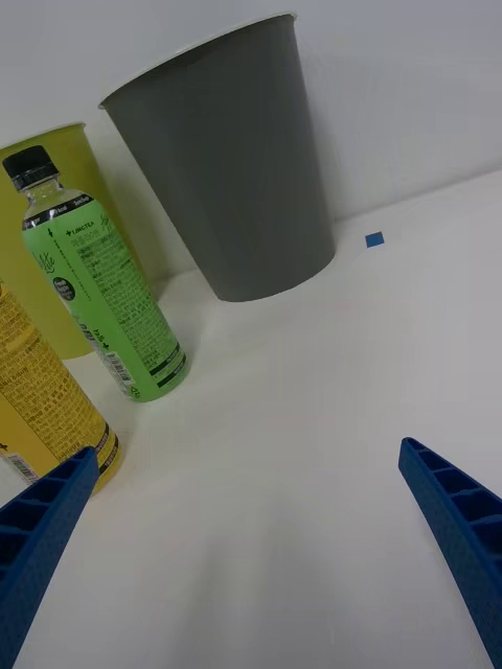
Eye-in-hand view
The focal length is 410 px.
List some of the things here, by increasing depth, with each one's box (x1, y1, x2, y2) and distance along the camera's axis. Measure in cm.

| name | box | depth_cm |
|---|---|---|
| yellow bottle | [0, 279, 120, 491] | 24.7 |
| green bottle | [3, 145, 187, 401] | 28.3 |
| dark gray bin | [101, 15, 335, 301] | 35.2 |
| yellow bin | [0, 122, 131, 360] | 42.7 |
| small blue square | [365, 232, 385, 248] | 46.7 |

